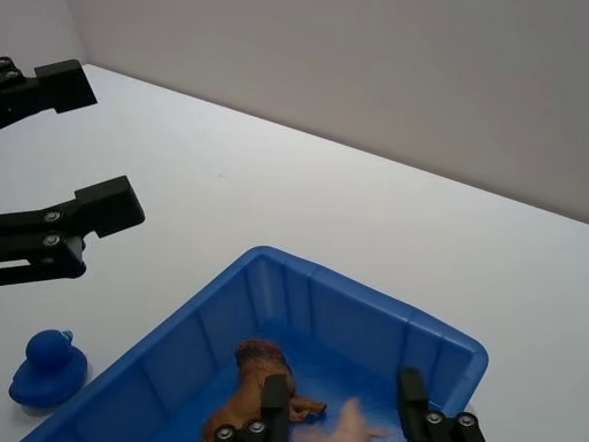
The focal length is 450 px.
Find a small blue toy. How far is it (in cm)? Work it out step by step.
Pixel: (48, 366)
Endpoints: (36, 410), (69, 332)
Size in pixels = √((69 − 36)² + (410 − 332)²) = 85 px
Actual size ≈ 5.6 cm
Distance = focal length × actual size ÷ size in pixels = 450 × 5.6 ÷ 85 = 29.6 cm
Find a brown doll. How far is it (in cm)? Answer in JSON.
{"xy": [253, 393], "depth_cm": 28.3}
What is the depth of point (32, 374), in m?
0.307
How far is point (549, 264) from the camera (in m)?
0.407
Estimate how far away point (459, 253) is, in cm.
42.1
